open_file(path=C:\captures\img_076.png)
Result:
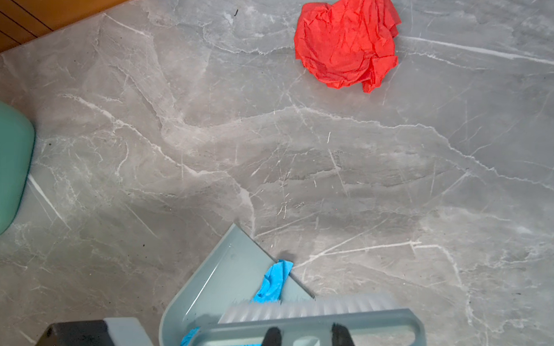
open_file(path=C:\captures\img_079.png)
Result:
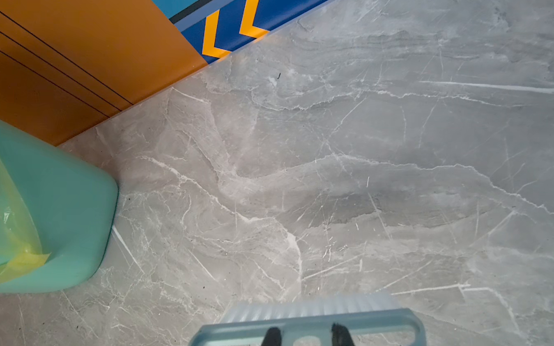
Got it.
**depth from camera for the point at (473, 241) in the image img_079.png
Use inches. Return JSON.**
{"value_in": 8.9}

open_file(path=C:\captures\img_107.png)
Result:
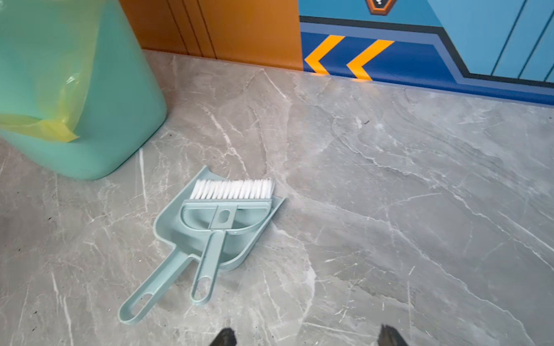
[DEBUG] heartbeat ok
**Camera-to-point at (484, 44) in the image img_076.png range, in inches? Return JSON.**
{"value_in": 10.2}

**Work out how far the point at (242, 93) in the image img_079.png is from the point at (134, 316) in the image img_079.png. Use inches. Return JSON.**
{"value_in": 13.1}

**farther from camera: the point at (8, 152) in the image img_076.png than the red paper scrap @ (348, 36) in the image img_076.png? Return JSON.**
{"value": true}

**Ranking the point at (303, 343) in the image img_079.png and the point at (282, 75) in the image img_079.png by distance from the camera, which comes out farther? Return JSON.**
{"value": "point at (282, 75) in the image img_079.png"}

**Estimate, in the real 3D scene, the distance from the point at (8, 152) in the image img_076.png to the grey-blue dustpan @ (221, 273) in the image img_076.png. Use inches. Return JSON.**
{"value_in": 13.1}

